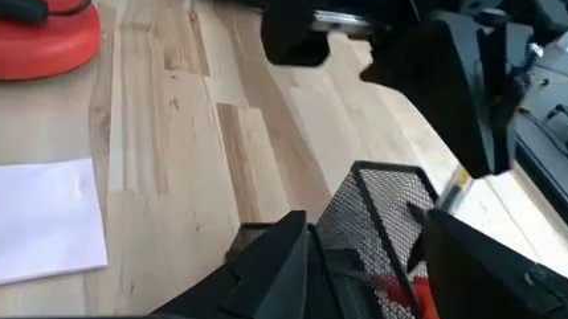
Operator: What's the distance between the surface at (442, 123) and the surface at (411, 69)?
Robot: It comes to 2.7 centimetres.
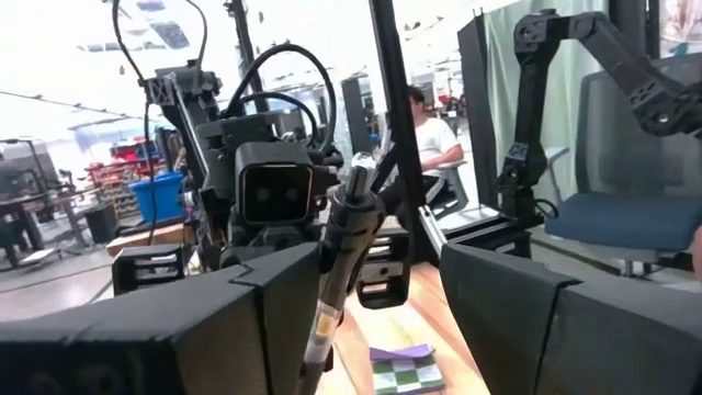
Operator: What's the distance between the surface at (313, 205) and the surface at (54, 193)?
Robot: It comes to 560.4 centimetres.
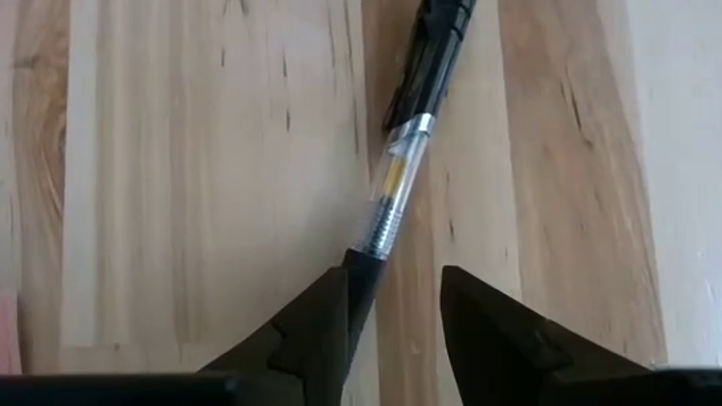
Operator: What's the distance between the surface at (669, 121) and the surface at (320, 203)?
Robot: It comes to 11.5 centimetres.
